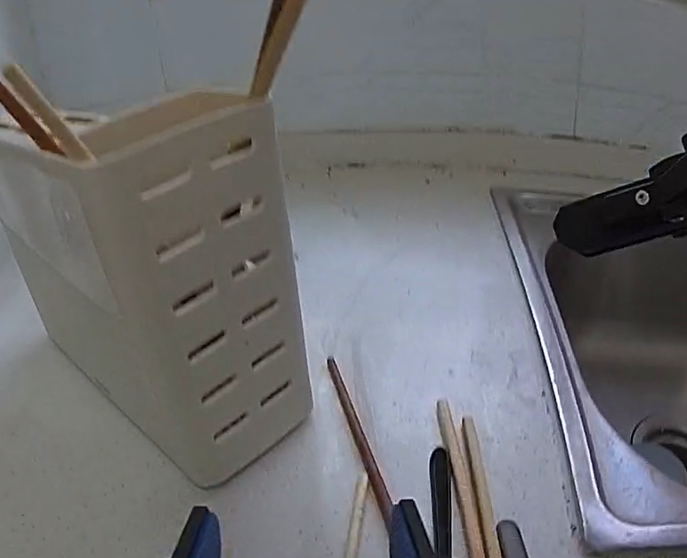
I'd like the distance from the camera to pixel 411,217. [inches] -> ~18.6 inches
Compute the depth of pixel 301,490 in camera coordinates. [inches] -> ~9.6 inches
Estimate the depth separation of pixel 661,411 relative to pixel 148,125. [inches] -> ~10.6 inches
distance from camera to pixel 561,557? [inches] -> ~8.0 inches
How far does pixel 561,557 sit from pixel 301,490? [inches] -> ~5.0 inches
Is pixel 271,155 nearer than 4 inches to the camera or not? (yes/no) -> no
